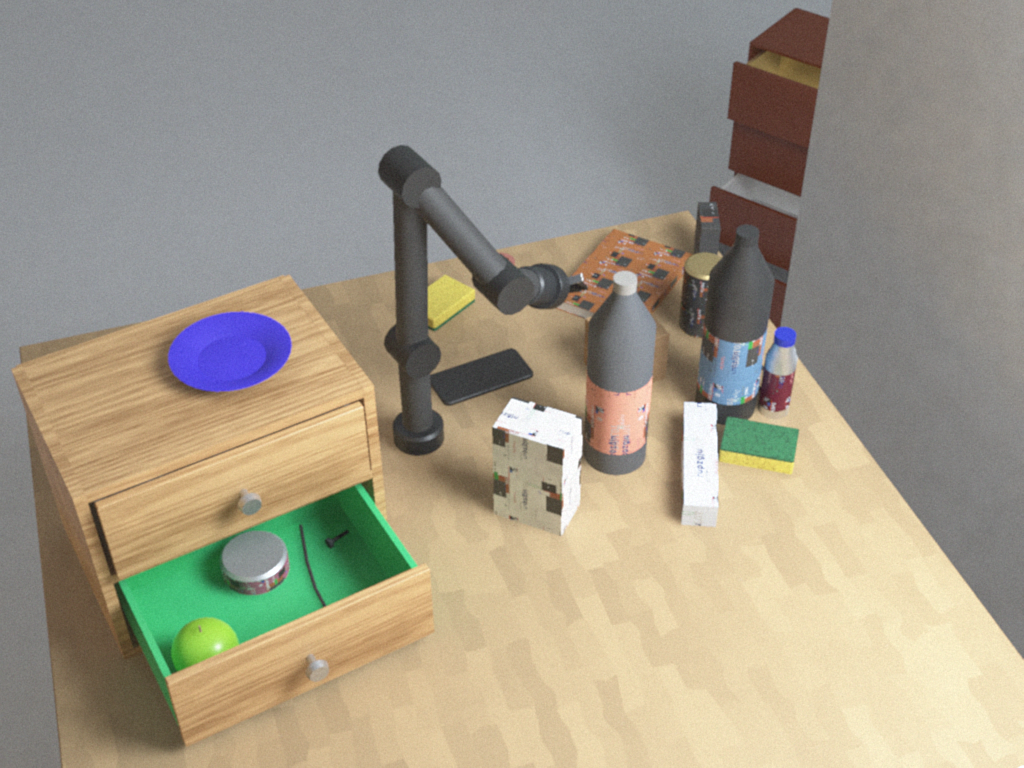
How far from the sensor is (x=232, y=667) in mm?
1529

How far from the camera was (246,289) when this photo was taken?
1760 millimetres

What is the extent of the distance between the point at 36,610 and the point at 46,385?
56.73 inches

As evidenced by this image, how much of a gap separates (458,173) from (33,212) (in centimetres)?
124.7

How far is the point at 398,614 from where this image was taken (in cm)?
163.0

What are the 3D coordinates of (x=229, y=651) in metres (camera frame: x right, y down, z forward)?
(-0.314, 0.297, 1.523)

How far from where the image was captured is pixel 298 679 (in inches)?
63.15

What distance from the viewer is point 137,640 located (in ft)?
5.53

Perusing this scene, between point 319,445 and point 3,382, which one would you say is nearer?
point 319,445

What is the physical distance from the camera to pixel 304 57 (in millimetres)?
4668

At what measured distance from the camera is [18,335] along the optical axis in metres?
3.58

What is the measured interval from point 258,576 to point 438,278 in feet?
2.30

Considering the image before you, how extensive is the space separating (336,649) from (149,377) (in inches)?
15.43

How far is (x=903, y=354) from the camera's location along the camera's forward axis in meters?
2.24

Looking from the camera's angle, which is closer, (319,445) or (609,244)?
(319,445)

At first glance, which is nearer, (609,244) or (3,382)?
(609,244)

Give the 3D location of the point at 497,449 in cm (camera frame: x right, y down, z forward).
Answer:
(-1.9, 8.4, 176.8)
